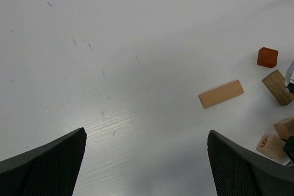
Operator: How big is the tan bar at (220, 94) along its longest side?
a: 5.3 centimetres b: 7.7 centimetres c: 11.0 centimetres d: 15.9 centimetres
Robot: b
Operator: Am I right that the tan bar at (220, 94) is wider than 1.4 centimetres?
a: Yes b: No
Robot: a
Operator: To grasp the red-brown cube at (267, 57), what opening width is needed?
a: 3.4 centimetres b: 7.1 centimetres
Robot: a
